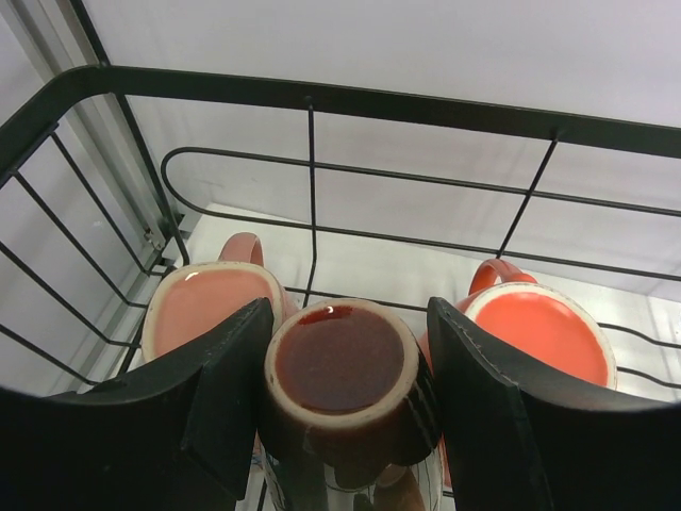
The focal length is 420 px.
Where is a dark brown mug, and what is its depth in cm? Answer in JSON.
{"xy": [341, 357], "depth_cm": 10.5}
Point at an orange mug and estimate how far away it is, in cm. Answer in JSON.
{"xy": [537, 331], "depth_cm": 15.8}
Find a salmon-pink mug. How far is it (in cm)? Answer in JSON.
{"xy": [203, 303], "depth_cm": 15.4}
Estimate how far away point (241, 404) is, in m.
0.107
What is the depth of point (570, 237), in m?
0.273
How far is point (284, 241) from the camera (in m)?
0.322
